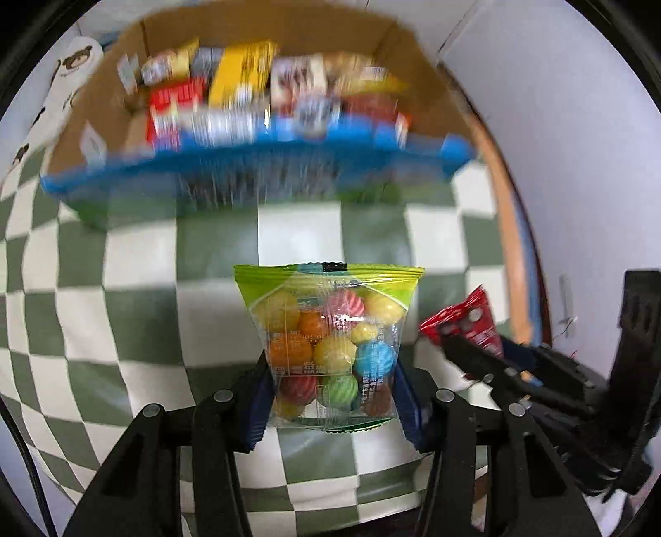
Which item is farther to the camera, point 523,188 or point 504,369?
point 523,188

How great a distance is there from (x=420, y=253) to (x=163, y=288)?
273mm

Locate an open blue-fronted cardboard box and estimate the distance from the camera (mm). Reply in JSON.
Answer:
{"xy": [265, 165], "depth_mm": 157}

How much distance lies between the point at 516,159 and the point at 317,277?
1948 millimetres

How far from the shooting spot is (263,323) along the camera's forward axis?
0.092 meters

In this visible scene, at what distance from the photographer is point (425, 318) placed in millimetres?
274

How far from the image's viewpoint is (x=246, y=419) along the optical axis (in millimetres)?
68

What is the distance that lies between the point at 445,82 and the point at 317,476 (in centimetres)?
44.8

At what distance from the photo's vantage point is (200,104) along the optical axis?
18.0cm

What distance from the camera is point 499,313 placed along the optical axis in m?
0.298

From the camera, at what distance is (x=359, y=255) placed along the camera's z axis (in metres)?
0.256

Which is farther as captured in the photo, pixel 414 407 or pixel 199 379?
pixel 199 379

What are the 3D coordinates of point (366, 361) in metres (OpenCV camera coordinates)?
(0.013, 0.031, 0.093)

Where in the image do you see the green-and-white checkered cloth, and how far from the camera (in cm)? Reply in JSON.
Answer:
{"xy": [136, 264], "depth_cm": 19.1}

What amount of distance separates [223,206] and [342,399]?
19.6cm

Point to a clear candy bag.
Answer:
[331,343]

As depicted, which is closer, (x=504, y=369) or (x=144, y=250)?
(x=504, y=369)

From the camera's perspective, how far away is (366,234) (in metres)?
0.260

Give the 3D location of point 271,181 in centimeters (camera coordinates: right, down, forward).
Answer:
(-4.7, -7.6, 18.3)

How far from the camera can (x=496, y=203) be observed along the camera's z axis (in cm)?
31.6
